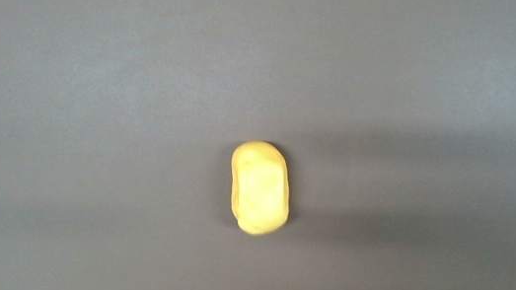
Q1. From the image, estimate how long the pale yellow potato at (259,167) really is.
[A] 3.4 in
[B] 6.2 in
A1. [A]

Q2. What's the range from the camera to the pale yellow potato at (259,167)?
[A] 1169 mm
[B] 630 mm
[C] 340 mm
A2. [C]

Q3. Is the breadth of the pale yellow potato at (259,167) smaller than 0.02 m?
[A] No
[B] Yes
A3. [A]

